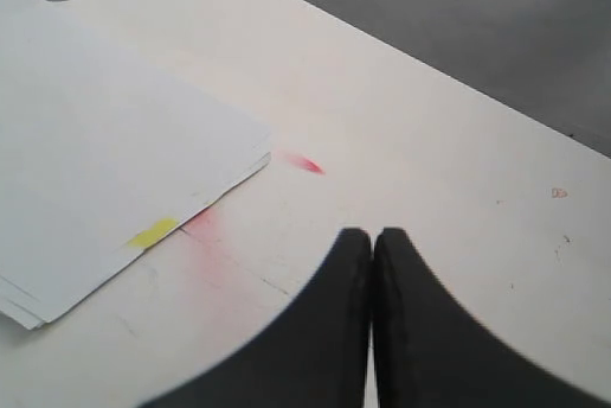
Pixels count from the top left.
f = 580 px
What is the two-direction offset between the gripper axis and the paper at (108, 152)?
Left 0.163 meters, then down 0.068 meters.
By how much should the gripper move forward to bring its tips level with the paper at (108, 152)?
0.252 meters.
